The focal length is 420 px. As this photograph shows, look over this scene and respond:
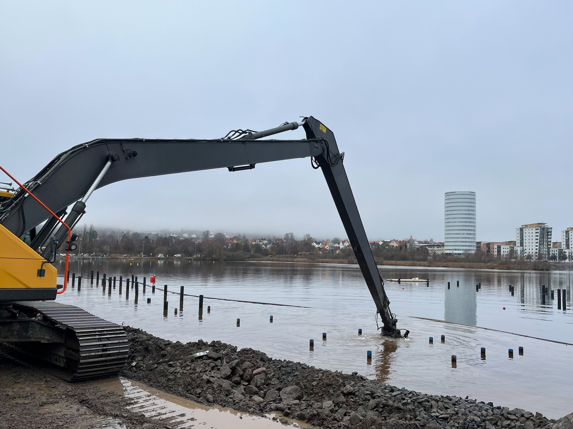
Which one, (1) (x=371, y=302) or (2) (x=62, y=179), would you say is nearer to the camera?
(2) (x=62, y=179)

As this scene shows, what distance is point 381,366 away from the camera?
40.4 ft

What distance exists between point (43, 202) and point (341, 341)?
1192cm

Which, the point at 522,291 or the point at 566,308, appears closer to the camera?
the point at 566,308

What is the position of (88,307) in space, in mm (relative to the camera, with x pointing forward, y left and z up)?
(22186, 10641, -4992)

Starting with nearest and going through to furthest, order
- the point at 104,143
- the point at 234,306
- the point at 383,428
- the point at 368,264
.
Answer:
the point at 383,428, the point at 104,143, the point at 368,264, the point at 234,306

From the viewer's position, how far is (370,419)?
22.1ft

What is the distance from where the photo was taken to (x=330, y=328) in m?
18.8

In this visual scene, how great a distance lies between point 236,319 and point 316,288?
19751 millimetres

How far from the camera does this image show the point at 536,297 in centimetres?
3879

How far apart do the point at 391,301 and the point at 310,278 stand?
2124 cm

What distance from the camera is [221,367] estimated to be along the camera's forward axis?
899 centimetres

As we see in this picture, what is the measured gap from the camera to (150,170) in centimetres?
829

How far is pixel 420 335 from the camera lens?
18.0 meters

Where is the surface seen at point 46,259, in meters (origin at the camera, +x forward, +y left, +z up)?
(6.84, 3.99, -0.75)

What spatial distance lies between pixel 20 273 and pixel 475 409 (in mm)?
7962

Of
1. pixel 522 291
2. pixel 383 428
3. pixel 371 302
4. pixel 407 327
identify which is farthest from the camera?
pixel 522 291

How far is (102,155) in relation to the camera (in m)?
7.66

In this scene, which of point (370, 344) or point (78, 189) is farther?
point (370, 344)

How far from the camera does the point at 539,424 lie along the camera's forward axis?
676cm

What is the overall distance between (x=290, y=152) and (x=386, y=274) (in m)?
56.7

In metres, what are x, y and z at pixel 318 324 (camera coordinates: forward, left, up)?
(19.69, -1.50, -5.17)

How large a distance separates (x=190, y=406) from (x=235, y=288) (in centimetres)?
3074
